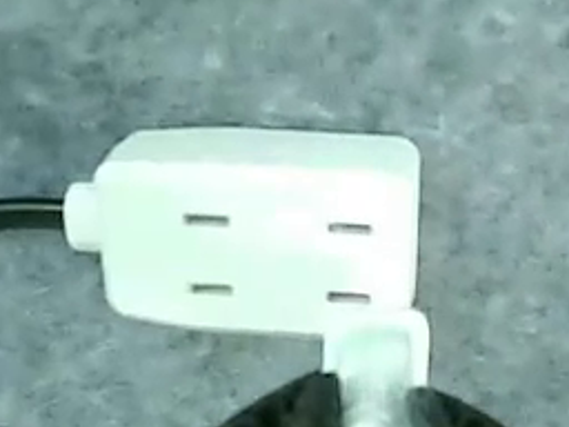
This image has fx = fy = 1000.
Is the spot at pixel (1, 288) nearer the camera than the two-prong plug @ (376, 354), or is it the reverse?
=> The two-prong plug @ (376, 354).
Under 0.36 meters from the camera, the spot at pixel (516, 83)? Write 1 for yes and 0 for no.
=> 1
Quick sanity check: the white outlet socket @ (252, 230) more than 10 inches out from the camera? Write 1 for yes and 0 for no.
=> 0
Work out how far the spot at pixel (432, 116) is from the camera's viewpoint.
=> ~159 millimeters.
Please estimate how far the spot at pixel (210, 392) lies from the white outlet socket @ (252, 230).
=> ~46 millimeters.
